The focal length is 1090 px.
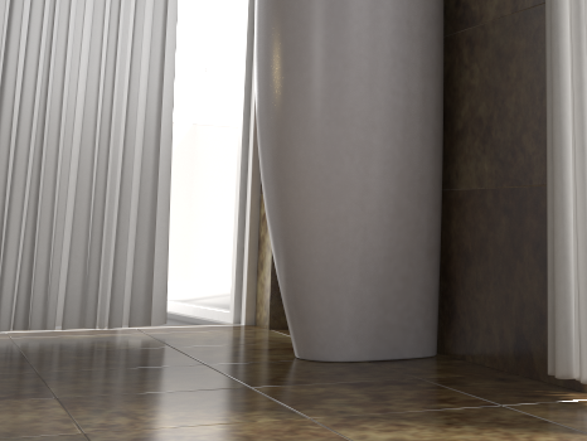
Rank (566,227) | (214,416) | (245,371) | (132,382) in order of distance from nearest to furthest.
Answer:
(214,416), (566,227), (132,382), (245,371)

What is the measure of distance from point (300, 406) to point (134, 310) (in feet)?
3.81

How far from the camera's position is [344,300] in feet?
8.06

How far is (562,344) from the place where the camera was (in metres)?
2.00

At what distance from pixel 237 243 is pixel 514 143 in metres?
1.28

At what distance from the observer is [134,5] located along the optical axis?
3054 millimetres

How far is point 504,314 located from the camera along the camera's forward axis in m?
2.33

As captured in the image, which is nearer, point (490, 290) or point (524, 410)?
point (524, 410)

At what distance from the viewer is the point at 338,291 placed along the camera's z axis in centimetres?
245

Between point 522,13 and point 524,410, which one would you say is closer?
point 524,410

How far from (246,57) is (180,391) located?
148cm

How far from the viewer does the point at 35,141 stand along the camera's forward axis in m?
2.95

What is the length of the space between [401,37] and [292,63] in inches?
9.7

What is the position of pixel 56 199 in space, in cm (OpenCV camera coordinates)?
(-61, -6, 301)

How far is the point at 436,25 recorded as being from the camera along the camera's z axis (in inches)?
97.2

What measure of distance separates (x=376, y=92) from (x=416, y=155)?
170 mm

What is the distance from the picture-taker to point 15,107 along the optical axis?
2966mm

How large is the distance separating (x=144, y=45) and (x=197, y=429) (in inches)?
60.8

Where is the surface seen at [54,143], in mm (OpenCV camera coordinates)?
(-617, -204, 2960)

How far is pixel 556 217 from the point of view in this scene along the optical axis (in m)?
2.01

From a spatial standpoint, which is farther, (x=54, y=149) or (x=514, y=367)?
(x=54, y=149)

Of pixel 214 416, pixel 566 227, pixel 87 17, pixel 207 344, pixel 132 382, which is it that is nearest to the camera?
pixel 214 416

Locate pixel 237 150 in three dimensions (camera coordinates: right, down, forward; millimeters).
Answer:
(-173, -210, 3442)
